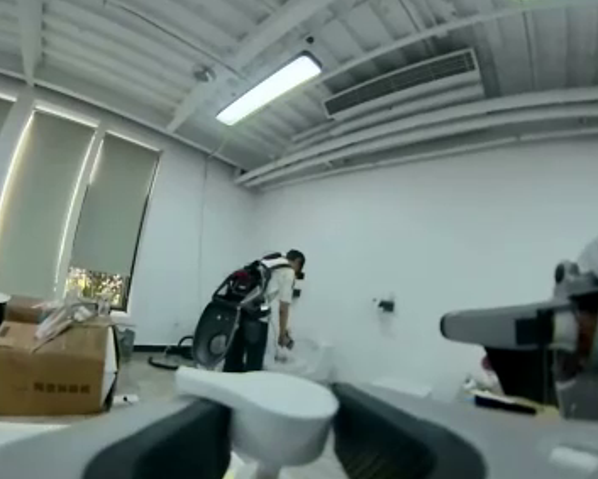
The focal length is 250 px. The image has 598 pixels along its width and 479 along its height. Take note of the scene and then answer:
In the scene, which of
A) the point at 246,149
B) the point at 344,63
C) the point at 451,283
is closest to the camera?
the point at 344,63

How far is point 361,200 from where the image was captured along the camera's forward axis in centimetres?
266.6

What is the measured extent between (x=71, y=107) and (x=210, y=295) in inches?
113.42

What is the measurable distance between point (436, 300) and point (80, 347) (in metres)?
2.579

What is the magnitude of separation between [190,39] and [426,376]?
10.892ft

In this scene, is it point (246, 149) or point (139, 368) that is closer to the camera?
point (139, 368)

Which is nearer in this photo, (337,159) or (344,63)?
(344,63)

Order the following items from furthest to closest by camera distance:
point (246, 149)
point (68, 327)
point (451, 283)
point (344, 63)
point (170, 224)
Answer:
point (246, 149) > point (170, 224) > point (451, 283) > point (344, 63) > point (68, 327)

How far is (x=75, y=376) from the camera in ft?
3.506

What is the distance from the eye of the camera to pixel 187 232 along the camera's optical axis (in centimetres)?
308.8

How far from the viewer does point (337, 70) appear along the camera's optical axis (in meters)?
1.706

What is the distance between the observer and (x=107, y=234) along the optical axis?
2.420 metres

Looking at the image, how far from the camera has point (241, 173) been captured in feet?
12.031

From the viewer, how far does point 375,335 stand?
2.220 meters

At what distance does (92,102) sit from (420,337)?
3918 mm

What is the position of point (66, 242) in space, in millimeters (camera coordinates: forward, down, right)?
(2056, -5, -2400)

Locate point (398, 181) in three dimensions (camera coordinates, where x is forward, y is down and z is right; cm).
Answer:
(244.1, -56.9, 98.0)

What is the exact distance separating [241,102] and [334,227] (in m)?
1.574

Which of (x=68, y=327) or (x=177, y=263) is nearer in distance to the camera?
(x=68, y=327)

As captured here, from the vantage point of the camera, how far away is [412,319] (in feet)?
6.729

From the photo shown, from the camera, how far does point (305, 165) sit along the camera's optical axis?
284.9 cm

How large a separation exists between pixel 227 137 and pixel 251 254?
1.641m

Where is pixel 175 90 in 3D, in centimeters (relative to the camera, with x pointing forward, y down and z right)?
(227.6, -156.6, -123.6)
